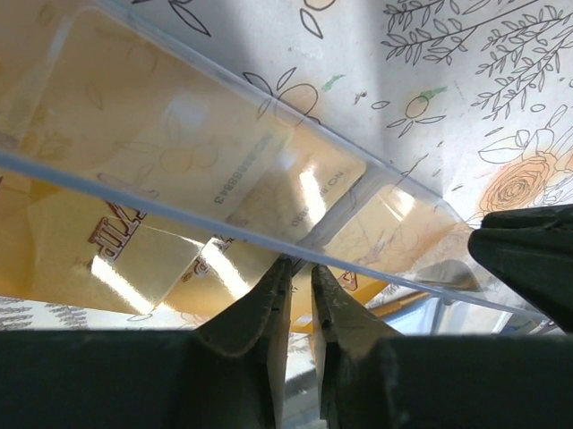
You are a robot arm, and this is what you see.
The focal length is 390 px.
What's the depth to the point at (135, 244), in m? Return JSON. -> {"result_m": 0.113}
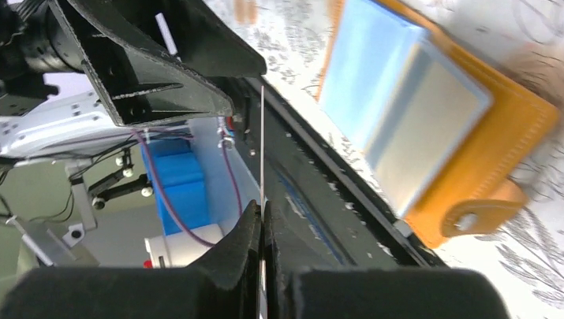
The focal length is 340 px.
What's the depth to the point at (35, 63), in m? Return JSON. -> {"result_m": 0.257}
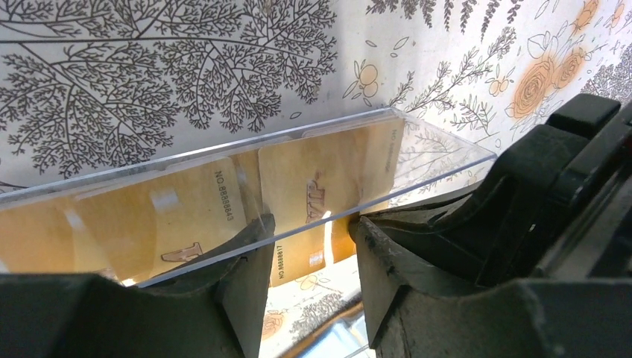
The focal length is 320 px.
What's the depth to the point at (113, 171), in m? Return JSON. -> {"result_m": 0.116}
